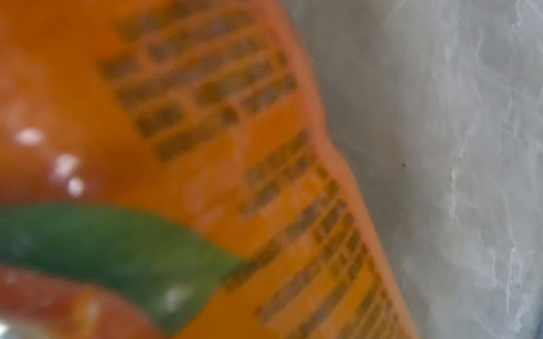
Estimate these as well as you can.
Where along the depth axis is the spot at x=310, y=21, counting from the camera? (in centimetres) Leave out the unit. 11
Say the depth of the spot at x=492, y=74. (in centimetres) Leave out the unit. 13
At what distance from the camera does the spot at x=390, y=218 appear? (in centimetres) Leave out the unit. 12
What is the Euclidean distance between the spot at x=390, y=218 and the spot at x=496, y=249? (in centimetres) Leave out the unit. 6
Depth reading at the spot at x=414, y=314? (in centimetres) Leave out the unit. 12
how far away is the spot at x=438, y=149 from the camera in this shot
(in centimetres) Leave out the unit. 12
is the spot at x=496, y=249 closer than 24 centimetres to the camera yep
